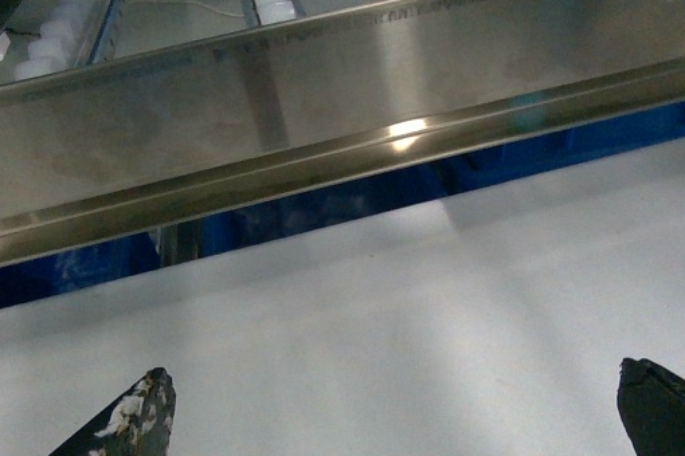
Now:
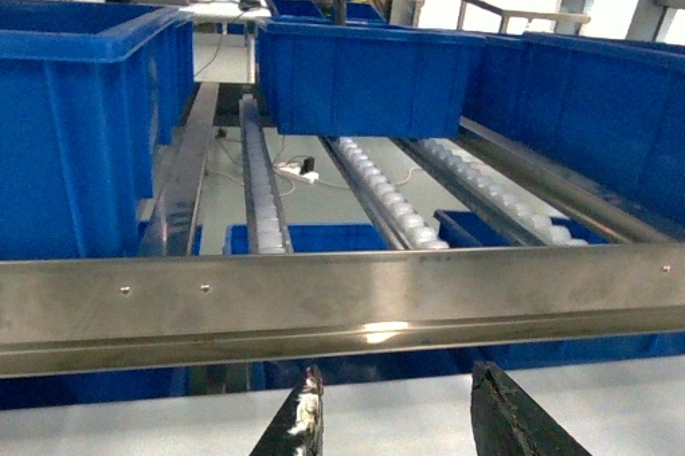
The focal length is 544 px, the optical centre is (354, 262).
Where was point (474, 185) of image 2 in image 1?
out of view
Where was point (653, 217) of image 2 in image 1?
out of view
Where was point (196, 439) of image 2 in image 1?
[13, 367]
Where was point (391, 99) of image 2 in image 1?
out of view
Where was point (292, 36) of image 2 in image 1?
out of view
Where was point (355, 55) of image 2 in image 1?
out of view
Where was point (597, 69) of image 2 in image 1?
out of view
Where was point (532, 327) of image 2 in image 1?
[461, 130]
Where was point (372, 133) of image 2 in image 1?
out of view
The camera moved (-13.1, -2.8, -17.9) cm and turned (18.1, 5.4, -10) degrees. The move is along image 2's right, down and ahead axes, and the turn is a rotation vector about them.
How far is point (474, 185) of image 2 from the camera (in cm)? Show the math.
Same point in image 1: out of view, so can't triangulate
Depth ≈ 73.9 cm
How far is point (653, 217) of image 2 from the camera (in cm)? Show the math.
Same point in image 1: out of view, so can't triangulate
Depth ≈ 59.9 cm
